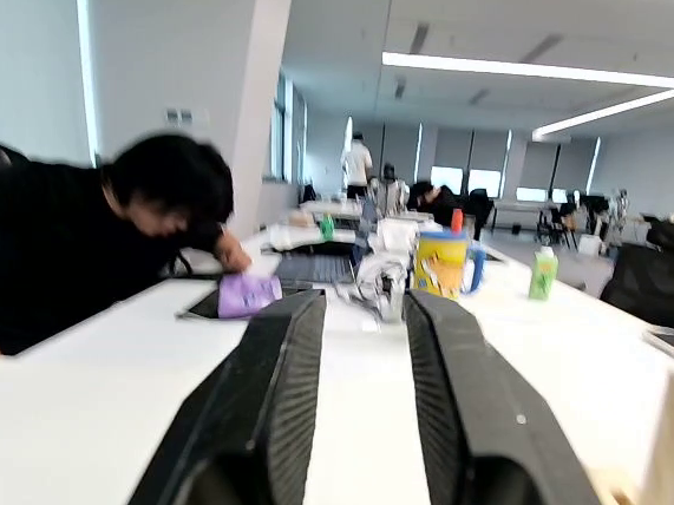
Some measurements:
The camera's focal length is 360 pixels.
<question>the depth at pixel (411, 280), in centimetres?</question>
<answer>64.9 cm</answer>
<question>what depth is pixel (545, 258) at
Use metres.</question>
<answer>0.895 m</answer>
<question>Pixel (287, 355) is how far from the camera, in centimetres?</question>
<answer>6.3 cm</answer>
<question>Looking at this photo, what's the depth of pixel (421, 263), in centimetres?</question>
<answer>60.9 cm</answer>
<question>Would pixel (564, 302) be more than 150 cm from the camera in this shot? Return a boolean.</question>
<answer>False</answer>
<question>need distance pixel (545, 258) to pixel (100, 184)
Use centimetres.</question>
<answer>111.6 cm</answer>
